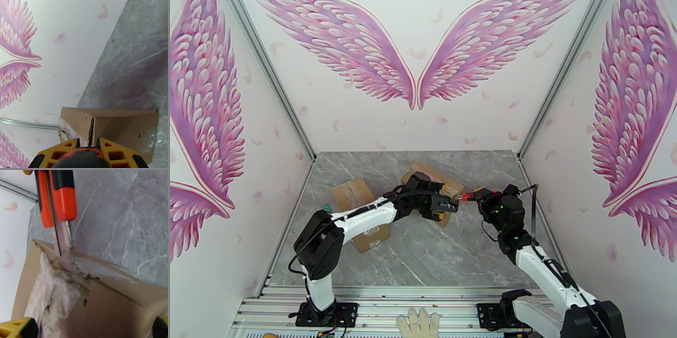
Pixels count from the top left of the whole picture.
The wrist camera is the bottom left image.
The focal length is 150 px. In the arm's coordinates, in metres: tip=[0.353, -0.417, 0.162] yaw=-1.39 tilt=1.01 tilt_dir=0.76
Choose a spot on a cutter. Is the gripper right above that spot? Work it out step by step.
Cutter: at (60, 194)
Going straight down, the gripper lands at: (162, 307)
Error right in the image ~ 0.003 m
Error up in the image ~ 0.076 m
Image right, in the arm's axes = (cos(yaw), sin(yaw)) = (cos(-1.39), sin(-1.39)) = (0.180, -0.984)
Image up, in the arm's axes = (-sin(yaw), cos(yaw)) = (0.984, 0.180)
Move = error right * image right + error up * image up = 0.003 * (0.180, -0.984) + 0.076 * (0.984, 0.180) = (0.075, 0.011) m
Goal = tip + move = (0.353, -0.417) + (0.075, 0.011) = (0.428, -0.406) m
Distance to move = sqrt(0.075**2 + 0.011**2) = 0.076 m
Lined up (within 0.02 m)? 0.076 >= 0.02, so no
